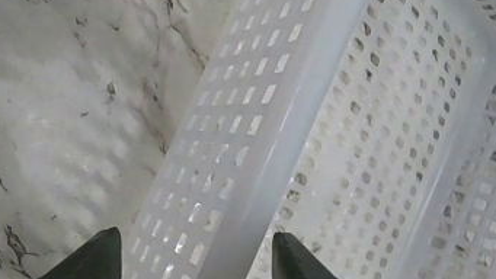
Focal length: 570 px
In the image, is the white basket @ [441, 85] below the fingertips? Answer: No.
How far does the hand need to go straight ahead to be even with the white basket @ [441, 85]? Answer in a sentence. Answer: Along the tool axis, the white basket @ [441, 85] sits beyond the tool tip by 18.8 centimeters.
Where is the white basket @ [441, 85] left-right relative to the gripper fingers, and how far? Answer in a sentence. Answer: In the left-right direction, the white basket @ [441, 85] is displaced from the claw by 14.4 centimeters right.
